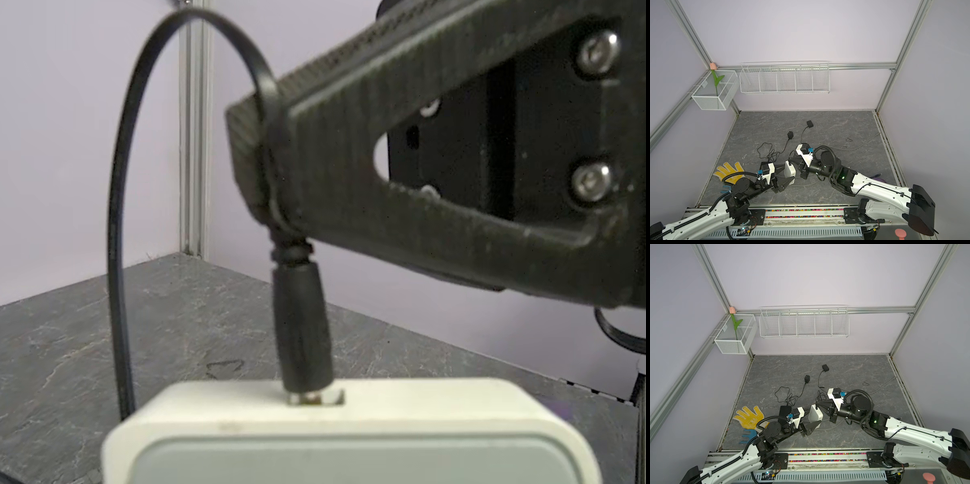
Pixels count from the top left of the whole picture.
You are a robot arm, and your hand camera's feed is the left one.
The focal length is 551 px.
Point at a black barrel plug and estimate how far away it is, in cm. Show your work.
Position in the image: (302, 334)
Endpoints: (290, 243), (310, 394)
Size in the image = √((310 - 290)² + (394 - 243)²) = 152 px
Real size ≈ 2.1 cm
Distance from the camera = focal length · real size / size in the image = 551 · 2.1 / 152 = 7.6 cm
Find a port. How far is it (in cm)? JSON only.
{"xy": [316, 396], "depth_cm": 8.2}
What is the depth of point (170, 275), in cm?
81.1
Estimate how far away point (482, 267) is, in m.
0.09
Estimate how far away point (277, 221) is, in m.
0.08
